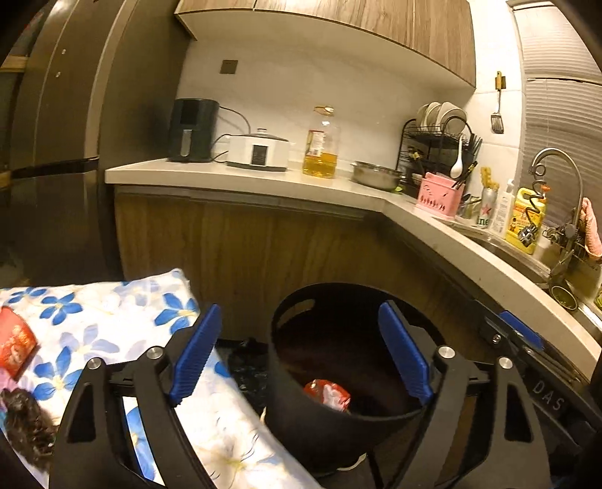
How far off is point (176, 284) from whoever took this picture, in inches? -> Roughly 15.2 inches.
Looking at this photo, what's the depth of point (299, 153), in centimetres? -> Roughly 117.8 centimetres.
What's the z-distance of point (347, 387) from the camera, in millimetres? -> Roughly 399 millimetres.
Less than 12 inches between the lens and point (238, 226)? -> No.
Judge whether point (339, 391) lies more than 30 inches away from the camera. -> No.
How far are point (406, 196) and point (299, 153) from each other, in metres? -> Roughly 0.615 metres.
